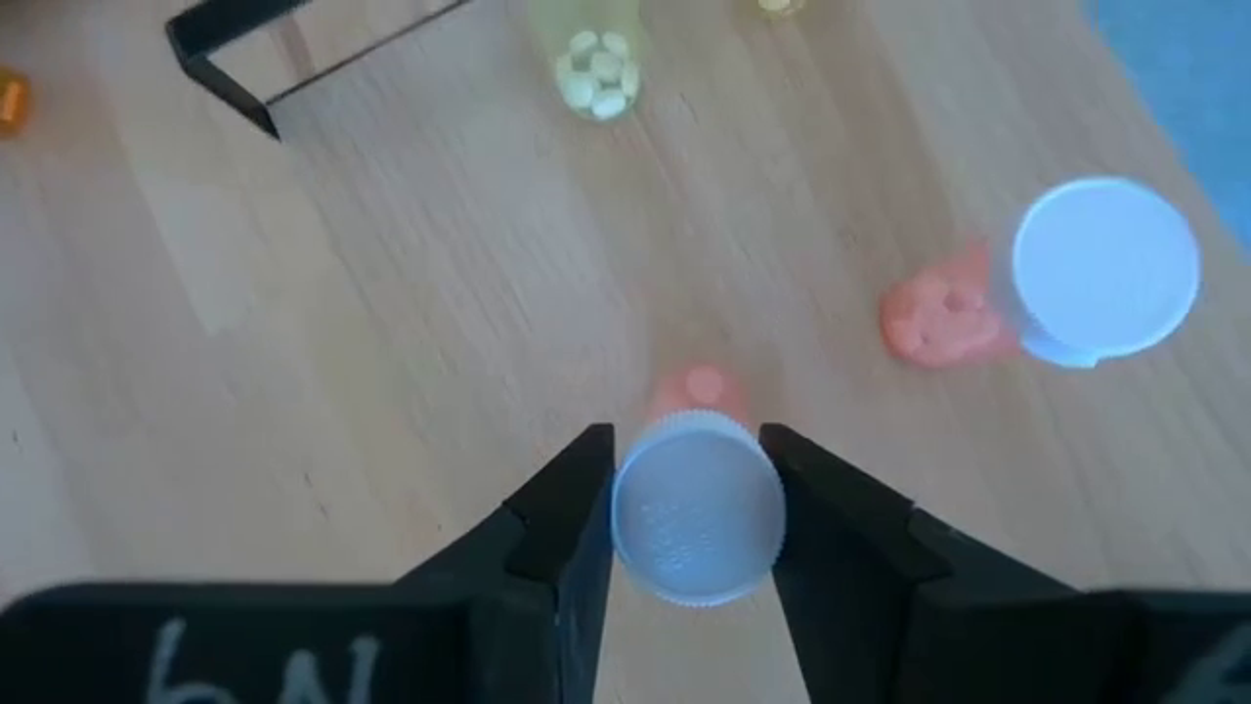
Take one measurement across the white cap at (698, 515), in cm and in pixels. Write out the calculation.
Physical size ≈ 2.6 cm
Endpoints: (698, 411), (698, 605)
Size in the image = 605 − 411 = 194 px
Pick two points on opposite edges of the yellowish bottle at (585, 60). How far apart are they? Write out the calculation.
Physical size ≈ 2.5 cm
Endpoints: (544, 60), (640, 60)
Size in the image = 640 − 544 = 96 px
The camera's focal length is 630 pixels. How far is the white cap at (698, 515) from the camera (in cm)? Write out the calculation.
Depth = focal length × physical size ÷ size in the image = 630 × 2.6 ÷ 194 = 8.4 cm
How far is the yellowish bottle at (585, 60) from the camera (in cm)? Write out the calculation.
Depth = focal length × physical size ÷ size in the image = 630 × 2.5 ÷ 96 = 16.4 cm
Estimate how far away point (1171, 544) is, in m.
0.142
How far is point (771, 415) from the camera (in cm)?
15.0
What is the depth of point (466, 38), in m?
0.160
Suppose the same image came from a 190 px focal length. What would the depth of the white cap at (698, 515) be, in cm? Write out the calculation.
Depth = focal length × physical size ÷ size in the image = 190 × 2.6 ÷ 194 = 2.5 cm
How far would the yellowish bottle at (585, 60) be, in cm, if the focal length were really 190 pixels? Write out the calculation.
Depth = focal length × physical size ÷ size in the image = 190 × 2.5 ÷ 96 = 4.9 cm
